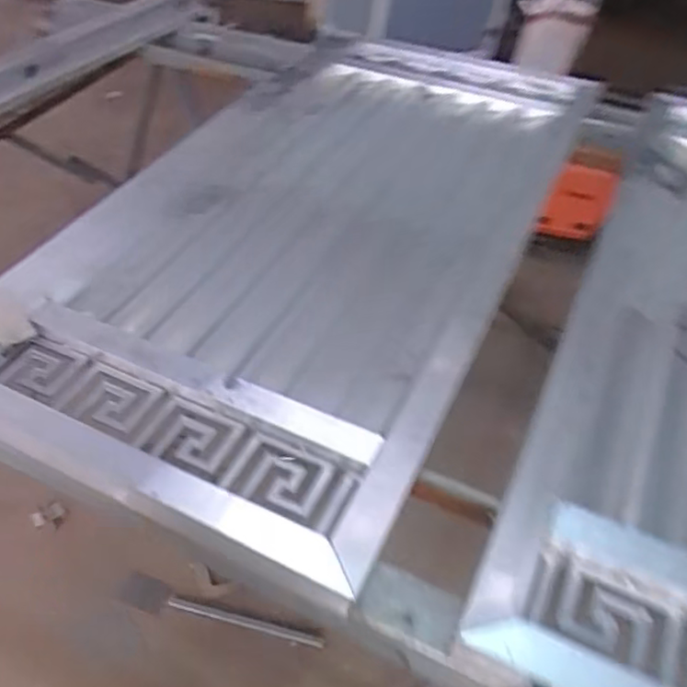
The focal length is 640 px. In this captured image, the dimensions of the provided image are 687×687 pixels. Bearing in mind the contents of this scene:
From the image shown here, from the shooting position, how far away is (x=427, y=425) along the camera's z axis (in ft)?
2.749

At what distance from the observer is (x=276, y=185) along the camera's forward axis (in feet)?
4.406

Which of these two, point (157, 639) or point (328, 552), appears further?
point (157, 639)

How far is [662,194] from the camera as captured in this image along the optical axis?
1.496m

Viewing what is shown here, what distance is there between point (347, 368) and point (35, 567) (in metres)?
1.129

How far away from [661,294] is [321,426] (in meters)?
0.648

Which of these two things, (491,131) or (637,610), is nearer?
(637,610)

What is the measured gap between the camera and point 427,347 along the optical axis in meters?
0.979

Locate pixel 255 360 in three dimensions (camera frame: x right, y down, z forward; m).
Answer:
(-0.132, 0.026, 0.924)

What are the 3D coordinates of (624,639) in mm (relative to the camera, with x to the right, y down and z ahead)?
(292, 319, 706)

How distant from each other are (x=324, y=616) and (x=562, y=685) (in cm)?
23.7

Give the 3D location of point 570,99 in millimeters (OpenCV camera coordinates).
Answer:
(570, -623, 1975)

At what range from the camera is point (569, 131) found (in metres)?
1.636

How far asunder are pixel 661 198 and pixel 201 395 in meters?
1.081

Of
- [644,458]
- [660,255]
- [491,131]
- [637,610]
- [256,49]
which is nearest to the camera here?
[637,610]

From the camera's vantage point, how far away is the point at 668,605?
28.90 inches

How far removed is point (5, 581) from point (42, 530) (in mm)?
164

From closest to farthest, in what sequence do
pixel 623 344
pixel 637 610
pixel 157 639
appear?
pixel 637 610, pixel 623 344, pixel 157 639

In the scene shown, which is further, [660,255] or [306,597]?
[660,255]

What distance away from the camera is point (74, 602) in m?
1.462

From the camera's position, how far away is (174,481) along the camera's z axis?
0.707 m

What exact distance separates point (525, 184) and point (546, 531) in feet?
2.751

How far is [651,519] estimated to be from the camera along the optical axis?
83.6cm
